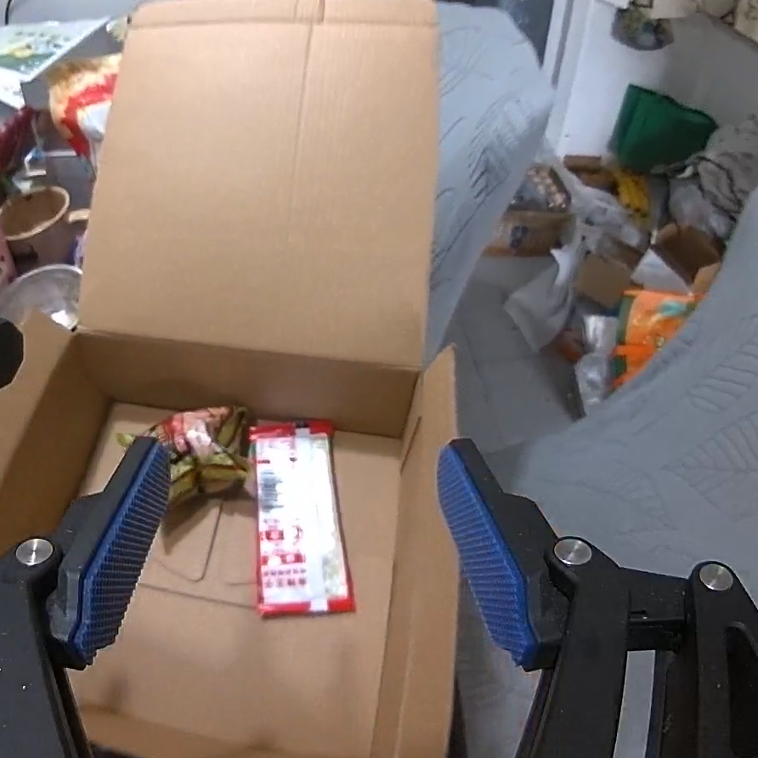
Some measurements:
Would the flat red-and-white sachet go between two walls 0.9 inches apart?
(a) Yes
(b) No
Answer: b
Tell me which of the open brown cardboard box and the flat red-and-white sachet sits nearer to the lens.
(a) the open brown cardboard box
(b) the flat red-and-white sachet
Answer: a
